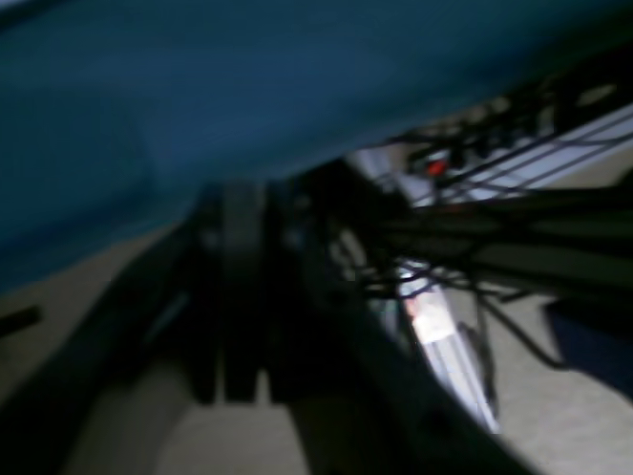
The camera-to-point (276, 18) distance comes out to 16.9 cm.
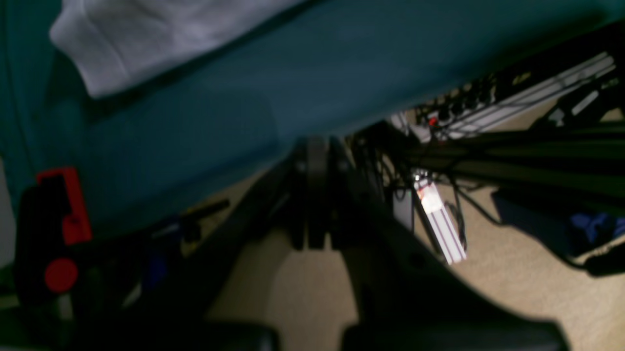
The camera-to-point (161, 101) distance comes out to 18.2 cm.
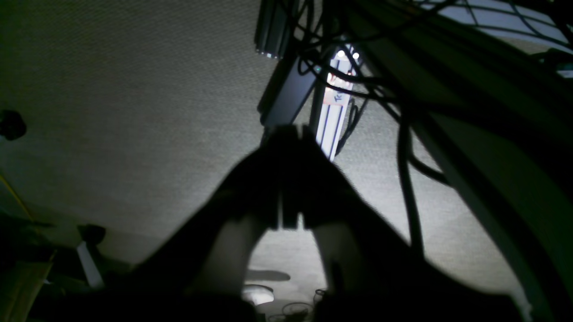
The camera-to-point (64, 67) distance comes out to 60.1 cm.
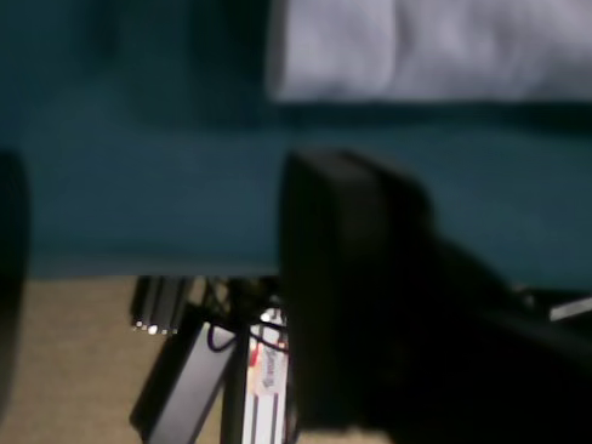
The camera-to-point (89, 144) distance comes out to 16.6 cm.
